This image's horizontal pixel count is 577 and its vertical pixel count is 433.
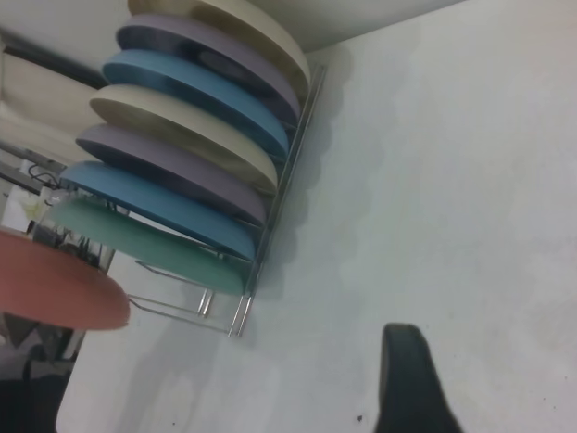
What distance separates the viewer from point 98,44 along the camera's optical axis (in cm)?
86.6

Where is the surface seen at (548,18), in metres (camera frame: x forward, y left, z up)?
(0.390, -0.177, 0.135)

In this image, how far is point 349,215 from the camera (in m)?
0.487

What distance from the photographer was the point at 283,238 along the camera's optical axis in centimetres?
56.1

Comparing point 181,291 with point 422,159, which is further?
point 181,291

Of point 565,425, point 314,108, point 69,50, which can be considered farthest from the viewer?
point 69,50

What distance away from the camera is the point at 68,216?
0.463m

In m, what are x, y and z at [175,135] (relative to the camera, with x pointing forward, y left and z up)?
(0.459, 0.092, 0.066)

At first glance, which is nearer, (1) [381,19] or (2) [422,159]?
(2) [422,159]

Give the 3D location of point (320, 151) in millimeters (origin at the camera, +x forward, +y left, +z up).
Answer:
(561, -32, 65)

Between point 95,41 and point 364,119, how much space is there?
52.0cm

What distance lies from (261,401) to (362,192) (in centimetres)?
20.4

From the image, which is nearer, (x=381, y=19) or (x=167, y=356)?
(x=381, y=19)

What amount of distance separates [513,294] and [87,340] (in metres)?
0.783

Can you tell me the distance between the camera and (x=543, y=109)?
0.365 m

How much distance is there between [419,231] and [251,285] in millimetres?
220

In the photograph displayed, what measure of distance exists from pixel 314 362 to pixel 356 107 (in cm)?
24.2

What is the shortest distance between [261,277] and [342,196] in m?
0.127

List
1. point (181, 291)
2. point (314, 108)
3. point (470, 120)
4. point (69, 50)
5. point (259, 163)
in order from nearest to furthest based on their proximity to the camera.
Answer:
point (470, 120) < point (259, 163) < point (314, 108) < point (181, 291) < point (69, 50)

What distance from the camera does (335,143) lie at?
0.546m

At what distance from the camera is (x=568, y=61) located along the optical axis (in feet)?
1.192

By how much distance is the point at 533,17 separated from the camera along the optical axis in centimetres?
40.1

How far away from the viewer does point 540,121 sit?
0.363 meters
